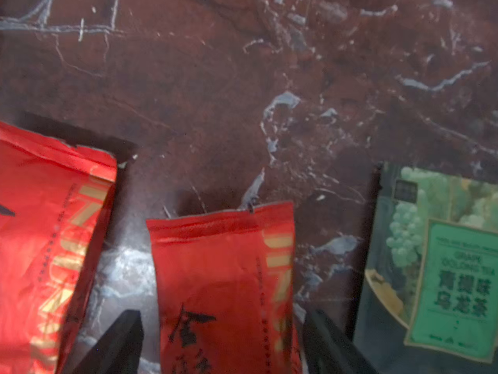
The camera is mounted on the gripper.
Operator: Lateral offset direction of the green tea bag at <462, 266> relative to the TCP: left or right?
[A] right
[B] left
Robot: A
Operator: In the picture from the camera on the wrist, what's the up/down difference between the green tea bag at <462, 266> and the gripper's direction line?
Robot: up: 0.7 centimeters
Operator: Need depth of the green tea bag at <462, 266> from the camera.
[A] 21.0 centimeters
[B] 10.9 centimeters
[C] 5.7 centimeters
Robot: B
